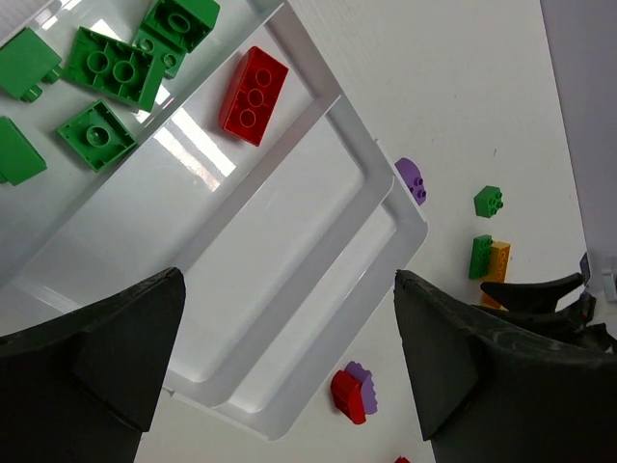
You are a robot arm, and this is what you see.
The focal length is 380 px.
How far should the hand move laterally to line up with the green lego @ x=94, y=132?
122 mm left
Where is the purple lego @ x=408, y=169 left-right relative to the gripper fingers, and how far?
119 mm right
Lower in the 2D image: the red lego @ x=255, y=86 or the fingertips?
the fingertips
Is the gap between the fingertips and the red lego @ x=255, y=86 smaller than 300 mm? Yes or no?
yes
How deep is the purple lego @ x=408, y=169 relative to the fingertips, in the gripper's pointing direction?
232 mm
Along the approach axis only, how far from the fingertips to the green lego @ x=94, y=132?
112 mm
